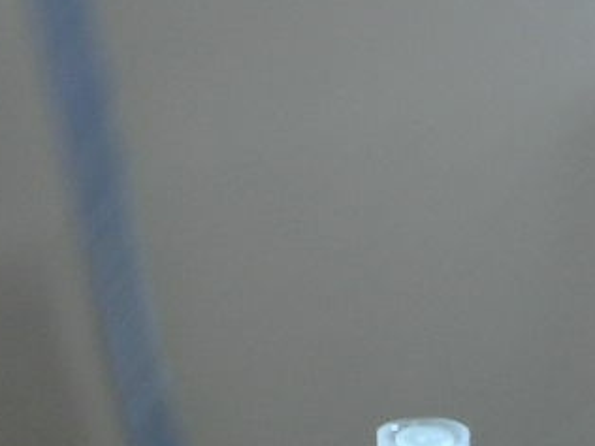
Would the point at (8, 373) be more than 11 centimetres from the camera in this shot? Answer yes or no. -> yes
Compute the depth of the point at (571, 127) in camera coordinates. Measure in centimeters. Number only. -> 27.7
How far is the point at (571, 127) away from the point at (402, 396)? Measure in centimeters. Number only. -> 10.1
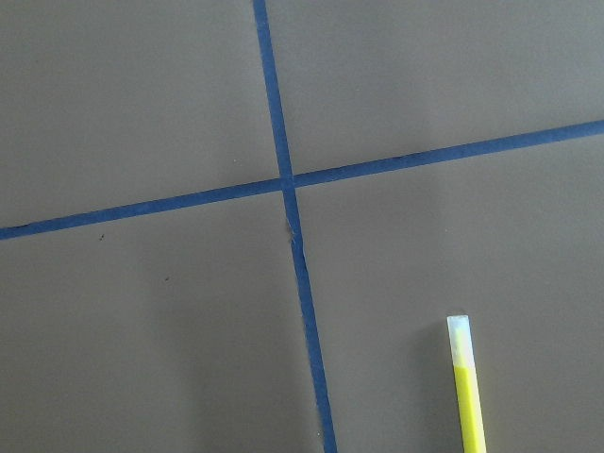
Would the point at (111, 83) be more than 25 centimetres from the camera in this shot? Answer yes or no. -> yes
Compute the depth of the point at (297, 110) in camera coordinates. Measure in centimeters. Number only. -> 34.8
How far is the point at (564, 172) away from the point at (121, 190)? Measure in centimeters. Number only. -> 34.9
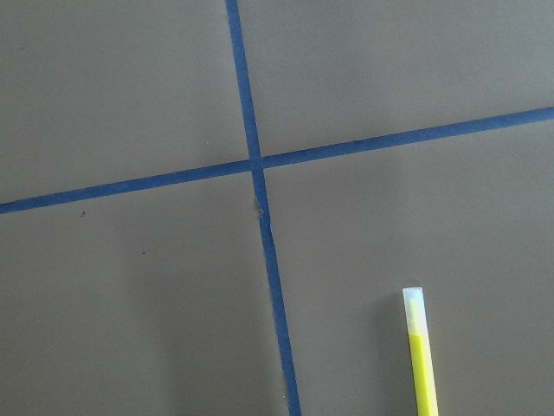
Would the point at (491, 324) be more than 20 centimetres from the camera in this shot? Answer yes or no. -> yes
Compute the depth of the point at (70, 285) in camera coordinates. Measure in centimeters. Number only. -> 35.5
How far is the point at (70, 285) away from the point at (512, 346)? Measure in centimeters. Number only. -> 37.9
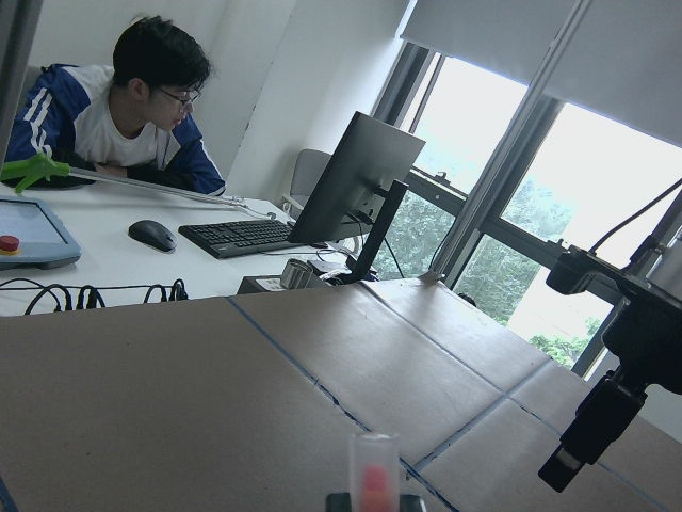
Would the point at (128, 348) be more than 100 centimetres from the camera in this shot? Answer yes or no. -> no
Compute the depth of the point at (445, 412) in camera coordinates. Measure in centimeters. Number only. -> 79.3
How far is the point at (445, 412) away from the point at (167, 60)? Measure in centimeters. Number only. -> 99.3
